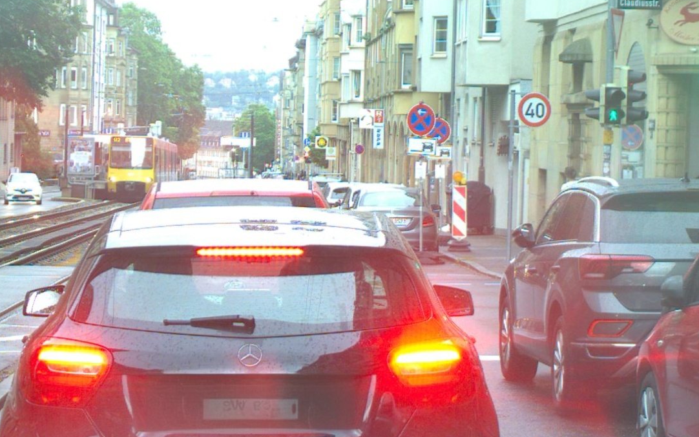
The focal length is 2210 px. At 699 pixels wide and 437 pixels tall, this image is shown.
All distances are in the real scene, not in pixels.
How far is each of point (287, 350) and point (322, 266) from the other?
32 cm

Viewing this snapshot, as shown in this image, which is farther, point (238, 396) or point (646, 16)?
point (646, 16)

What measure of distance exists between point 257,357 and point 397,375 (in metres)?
0.48

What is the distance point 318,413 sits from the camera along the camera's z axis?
7.38m

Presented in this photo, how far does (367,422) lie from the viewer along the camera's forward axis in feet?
24.4

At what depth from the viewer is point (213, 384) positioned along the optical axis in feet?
24.3

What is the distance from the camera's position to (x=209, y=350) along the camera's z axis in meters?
7.40

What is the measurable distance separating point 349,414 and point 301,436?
18cm

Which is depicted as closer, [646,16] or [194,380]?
[194,380]

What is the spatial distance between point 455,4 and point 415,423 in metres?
65.7

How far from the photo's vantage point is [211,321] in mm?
7527

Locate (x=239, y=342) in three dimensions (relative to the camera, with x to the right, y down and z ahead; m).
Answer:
(-0.37, 0.41, 7.40)

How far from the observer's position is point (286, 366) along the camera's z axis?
7.43 m

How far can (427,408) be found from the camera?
7.46 m

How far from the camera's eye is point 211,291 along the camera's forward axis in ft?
24.5

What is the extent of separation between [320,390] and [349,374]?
116mm

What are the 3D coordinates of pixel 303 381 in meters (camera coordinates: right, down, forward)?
(-0.15, 0.54, 7.40)

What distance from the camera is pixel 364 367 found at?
7.41 meters

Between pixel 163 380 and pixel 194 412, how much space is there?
147mm

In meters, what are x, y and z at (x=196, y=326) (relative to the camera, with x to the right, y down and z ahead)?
(-0.51, 0.36, 7.43)
